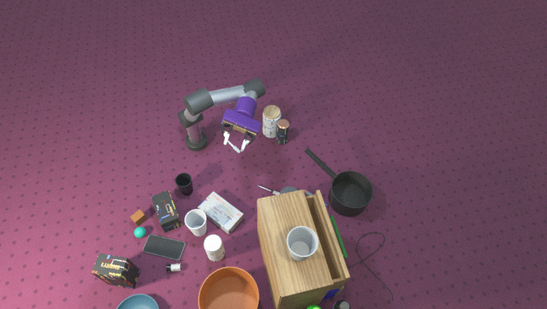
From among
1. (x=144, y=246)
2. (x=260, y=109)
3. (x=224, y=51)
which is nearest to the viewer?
(x=144, y=246)

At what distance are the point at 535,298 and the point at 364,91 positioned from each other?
1137mm

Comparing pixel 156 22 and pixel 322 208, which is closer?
pixel 322 208

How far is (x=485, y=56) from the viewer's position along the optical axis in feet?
6.670

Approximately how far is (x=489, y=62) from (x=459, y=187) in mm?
908

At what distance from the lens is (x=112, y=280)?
1.205 metres

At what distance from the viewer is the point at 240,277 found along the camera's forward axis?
1.295m

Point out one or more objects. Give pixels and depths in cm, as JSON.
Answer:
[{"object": "box", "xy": [116, 271], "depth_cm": 115.0}, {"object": "battery", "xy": [173, 267], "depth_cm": 129.6}, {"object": "jar", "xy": [271, 120], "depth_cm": 155.1}]

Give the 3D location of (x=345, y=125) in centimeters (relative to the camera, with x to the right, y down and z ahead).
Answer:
(35.2, -14.4, 172.1)

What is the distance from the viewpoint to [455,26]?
7.134 ft

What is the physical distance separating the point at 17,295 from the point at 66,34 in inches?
56.79

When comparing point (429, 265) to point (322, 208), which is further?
point (429, 265)

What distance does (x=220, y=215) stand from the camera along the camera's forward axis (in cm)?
139.8

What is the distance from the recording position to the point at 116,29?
6.732 feet

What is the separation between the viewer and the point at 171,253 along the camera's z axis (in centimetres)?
134.0

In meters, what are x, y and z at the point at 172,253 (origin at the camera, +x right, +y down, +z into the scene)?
(-0.385, 0.378, 1.342)

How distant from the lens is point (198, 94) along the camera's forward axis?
4.017 ft

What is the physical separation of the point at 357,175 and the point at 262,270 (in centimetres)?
54.9
